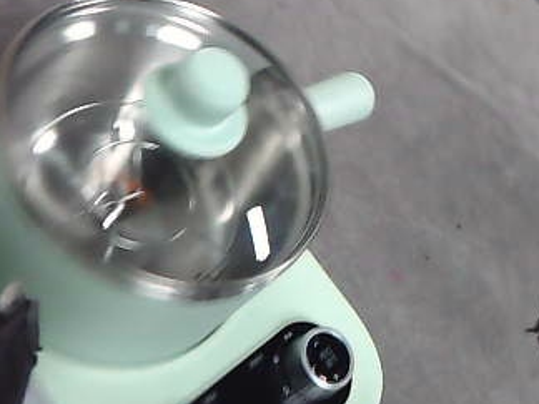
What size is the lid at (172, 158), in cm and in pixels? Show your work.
True size ≈ 15.2 cm
Edge pixels: (35, 21), (282, 268)
Apparent size = √((282 − 35)² + (268 − 21)²) = 349 px
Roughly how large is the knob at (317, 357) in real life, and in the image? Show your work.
True size ≈ 3.5 cm
Edge pixels: (317, 328), (317, 399)
Apparent size = 399 − 328 = 71 px
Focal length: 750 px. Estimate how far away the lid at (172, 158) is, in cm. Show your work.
Distance = focal length × true size / apparent size = 750 × 15.2 / 349 = 32.7 cm
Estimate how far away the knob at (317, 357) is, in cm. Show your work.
Distance = focal length × true size / apparent size = 750 × 3.5 / 71 = 37.0 cm
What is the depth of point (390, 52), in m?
0.699
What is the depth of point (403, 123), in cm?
64.9
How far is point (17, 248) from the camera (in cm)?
30.6
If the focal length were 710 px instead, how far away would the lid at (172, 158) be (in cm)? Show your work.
Distance = focal length × true size / apparent size = 710 × 15.2 / 349 = 30.9 cm
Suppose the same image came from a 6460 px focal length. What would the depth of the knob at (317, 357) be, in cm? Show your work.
Distance = focal length × true size / apparent size = 6460 × 3.5 / 71 = 318.5 cm
